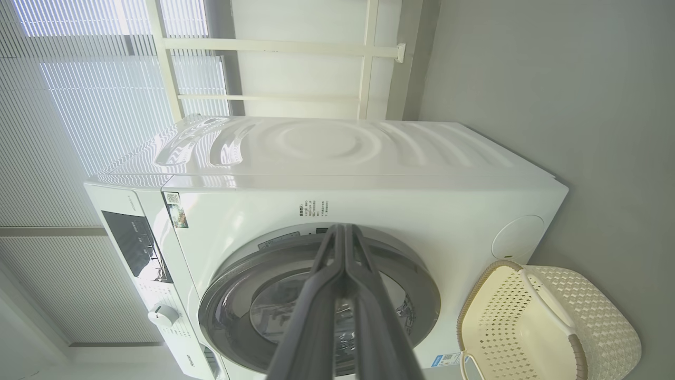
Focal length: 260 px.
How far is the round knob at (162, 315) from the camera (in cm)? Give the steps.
Physical size ≈ 5.2 cm
Edge pixels: (152, 308), (173, 323)
Size in the image = √((173 − 152)² + (323 − 308)²) = 26 px
Distance from the camera = focal length × physical size / size in the image = 260 × 5.2 / 26 = 52.0 cm
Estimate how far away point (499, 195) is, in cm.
44.0
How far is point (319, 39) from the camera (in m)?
1.146
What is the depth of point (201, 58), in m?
1.167
